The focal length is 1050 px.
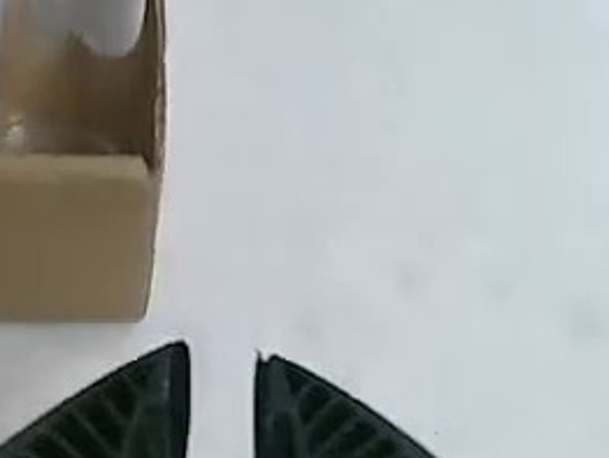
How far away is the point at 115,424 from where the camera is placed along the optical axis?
0.119 metres

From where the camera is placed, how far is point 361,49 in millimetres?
322

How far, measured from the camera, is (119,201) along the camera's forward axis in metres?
0.202

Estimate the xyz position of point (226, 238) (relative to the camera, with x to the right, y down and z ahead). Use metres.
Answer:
(-0.020, 0.002, 0.267)

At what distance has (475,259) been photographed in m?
0.278

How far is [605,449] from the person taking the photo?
250 mm

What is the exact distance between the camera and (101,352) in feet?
0.792

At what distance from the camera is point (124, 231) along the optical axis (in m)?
0.210

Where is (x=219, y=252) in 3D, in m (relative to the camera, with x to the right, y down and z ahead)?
(-0.022, 0.006, 0.264)

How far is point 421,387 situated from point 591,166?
9.6 centimetres

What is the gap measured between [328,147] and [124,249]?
0.094m

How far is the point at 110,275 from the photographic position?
0.733 feet

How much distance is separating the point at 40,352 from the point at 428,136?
5.05 inches

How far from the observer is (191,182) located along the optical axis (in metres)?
0.277

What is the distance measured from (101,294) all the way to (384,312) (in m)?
0.074

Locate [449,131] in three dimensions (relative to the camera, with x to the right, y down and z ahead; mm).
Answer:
(42, -28, 306)

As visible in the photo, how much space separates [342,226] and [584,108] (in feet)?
0.313
